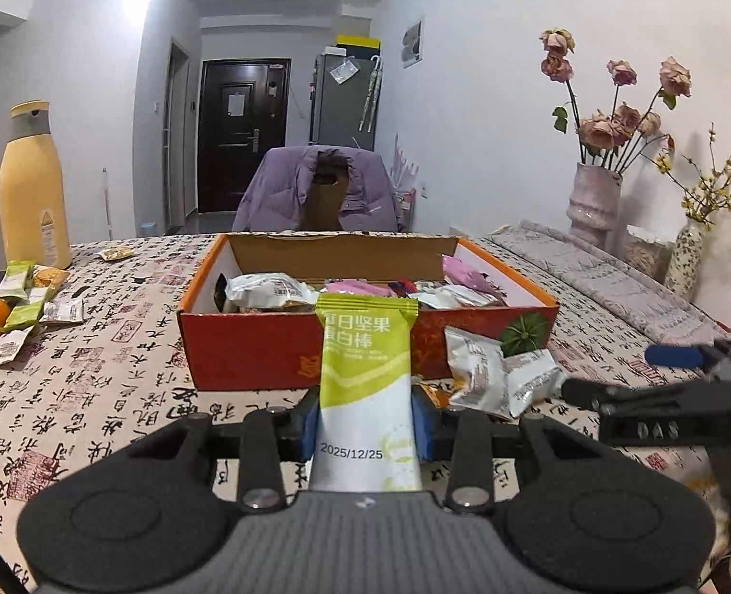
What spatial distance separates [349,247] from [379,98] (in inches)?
111.33

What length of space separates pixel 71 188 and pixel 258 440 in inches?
120.74

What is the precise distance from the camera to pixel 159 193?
112.67 inches

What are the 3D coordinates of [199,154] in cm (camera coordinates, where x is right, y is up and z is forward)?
(-214.1, 185.9, 402.3)

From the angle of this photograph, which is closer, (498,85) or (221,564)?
(221,564)

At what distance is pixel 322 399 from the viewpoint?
0.389 ft

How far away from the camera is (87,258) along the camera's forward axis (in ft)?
1.695

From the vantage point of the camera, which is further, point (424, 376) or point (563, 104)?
point (563, 104)

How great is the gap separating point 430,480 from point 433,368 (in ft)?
0.360

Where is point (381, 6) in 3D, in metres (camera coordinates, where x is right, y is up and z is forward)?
(0.147, 2.766, 2.576)

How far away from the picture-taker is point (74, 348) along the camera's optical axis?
0.275 metres

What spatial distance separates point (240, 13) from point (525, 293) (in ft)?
15.578

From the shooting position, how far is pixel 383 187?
50.47 inches

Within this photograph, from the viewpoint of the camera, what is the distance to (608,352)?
36.0 centimetres

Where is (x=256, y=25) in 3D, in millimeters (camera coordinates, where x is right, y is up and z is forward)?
(-1384, 3447, 3421)

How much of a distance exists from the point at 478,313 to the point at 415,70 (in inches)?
90.54

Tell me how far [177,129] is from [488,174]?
11.206 feet

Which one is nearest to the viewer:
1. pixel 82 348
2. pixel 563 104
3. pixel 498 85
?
pixel 82 348

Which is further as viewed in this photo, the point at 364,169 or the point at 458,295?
the point at 364,169

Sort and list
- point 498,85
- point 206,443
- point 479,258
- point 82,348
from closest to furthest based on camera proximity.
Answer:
1. point 206,443
2. point 82,348
3. point 479,258
4. point 498,85

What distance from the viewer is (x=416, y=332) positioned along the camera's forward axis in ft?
0.894

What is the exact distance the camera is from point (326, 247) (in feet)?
1.511

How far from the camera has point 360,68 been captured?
8.699 ft
